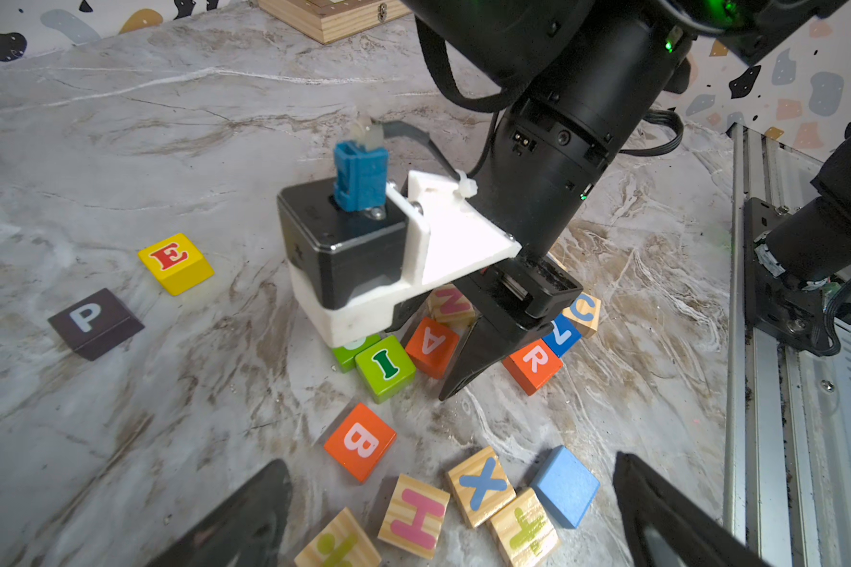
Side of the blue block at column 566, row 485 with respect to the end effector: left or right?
Right.
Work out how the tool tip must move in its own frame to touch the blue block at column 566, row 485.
Right 6.5 cm, down 9.4 cm and forward 6.0 cm.
